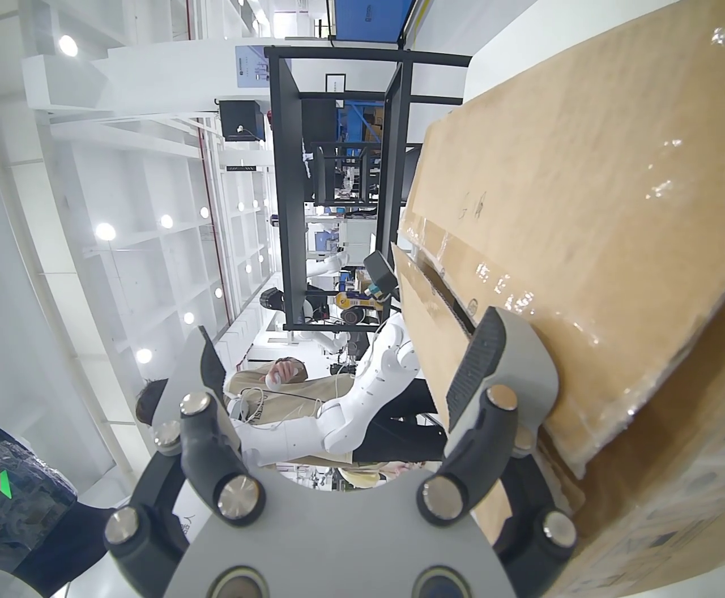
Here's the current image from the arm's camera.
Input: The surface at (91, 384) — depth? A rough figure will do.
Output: 340 centimetres
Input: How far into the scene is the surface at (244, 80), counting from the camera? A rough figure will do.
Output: 291 centimetres
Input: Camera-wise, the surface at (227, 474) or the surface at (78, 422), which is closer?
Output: the surface at (227, 474)
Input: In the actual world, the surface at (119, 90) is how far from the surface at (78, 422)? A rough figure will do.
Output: 400 centimetres
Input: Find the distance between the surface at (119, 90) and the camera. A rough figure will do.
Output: 280 centimetres
